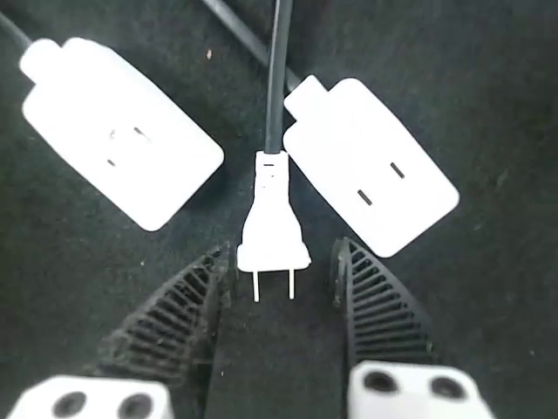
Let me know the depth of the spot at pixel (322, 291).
14.7 centimetres.
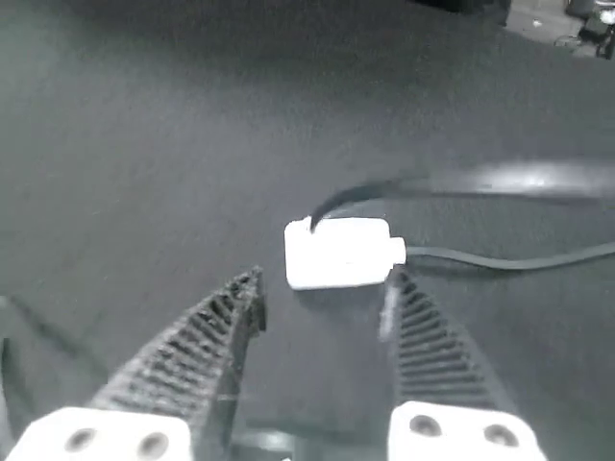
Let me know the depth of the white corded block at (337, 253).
20.2 centimetres.
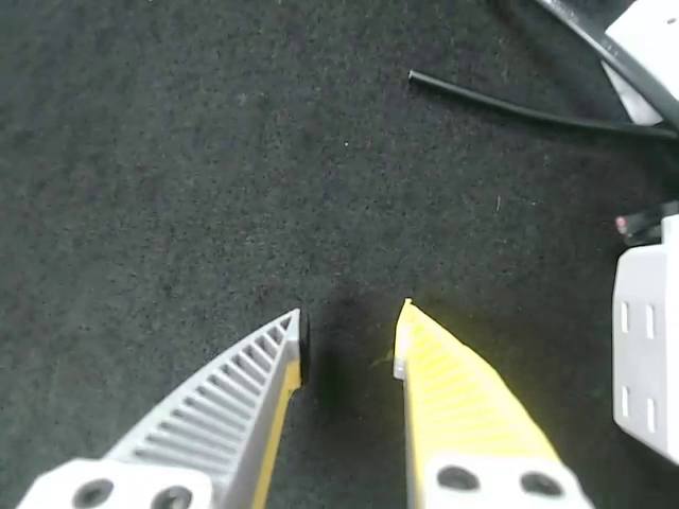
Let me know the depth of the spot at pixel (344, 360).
13.5 centimetres.
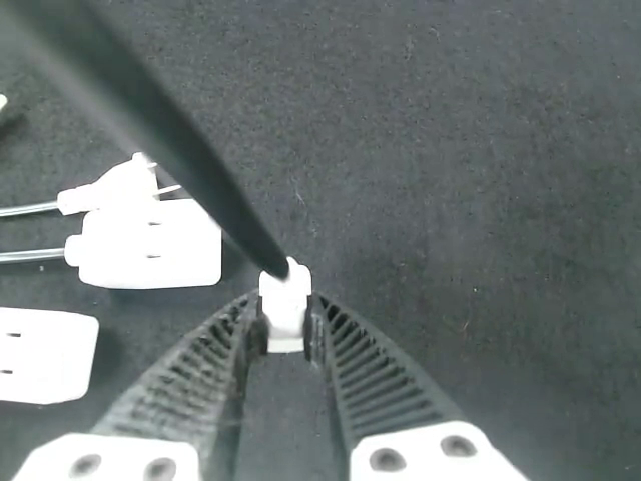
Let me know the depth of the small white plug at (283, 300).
12.2 centimetres.
